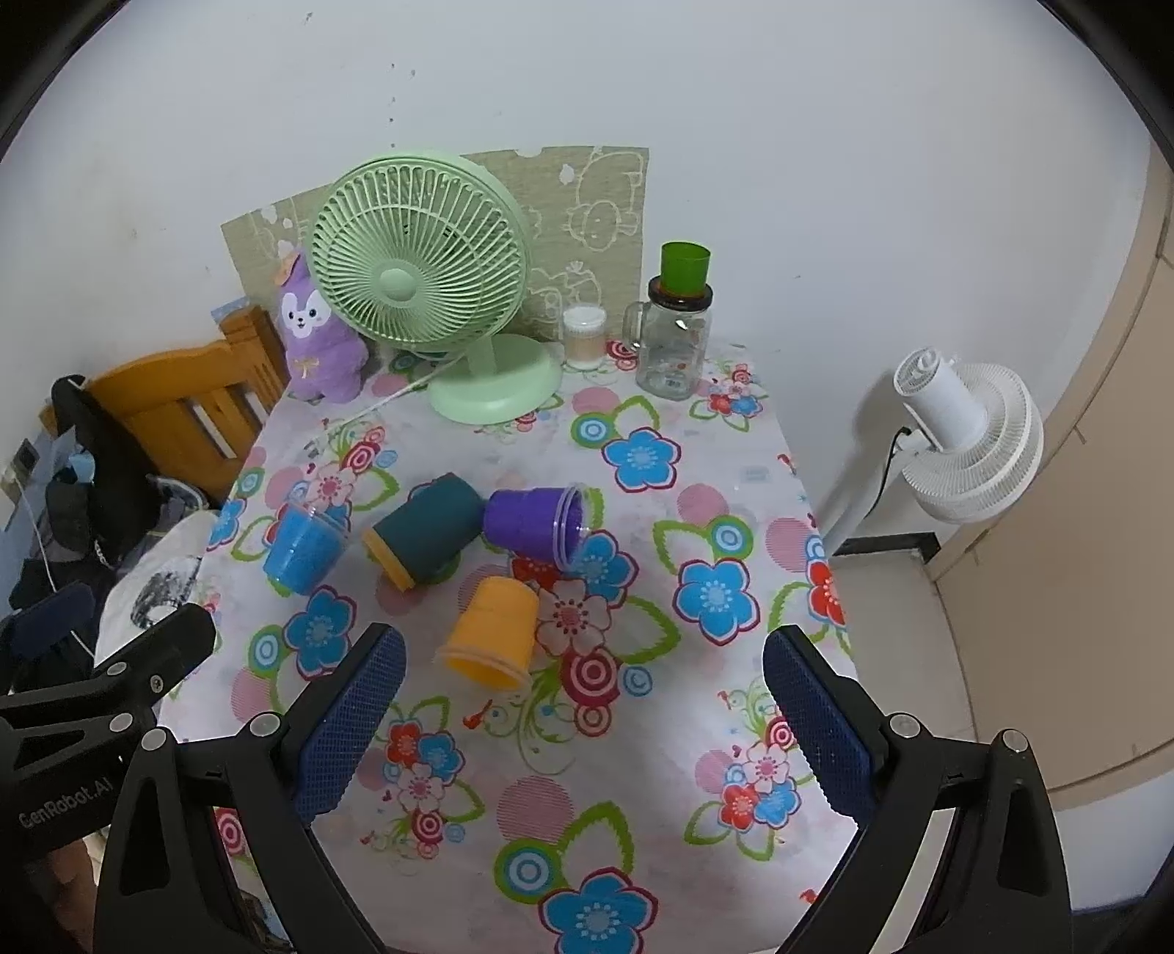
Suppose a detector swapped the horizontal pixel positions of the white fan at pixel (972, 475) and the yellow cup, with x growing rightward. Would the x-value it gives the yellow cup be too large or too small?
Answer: too large
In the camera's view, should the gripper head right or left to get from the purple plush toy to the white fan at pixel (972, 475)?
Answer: right
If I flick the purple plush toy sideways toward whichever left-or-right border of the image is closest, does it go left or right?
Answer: left
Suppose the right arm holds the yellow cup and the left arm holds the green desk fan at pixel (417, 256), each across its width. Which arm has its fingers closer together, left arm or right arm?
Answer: right arm
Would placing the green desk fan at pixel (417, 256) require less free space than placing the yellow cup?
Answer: no
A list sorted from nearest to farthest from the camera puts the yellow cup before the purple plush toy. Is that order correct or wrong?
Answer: correct
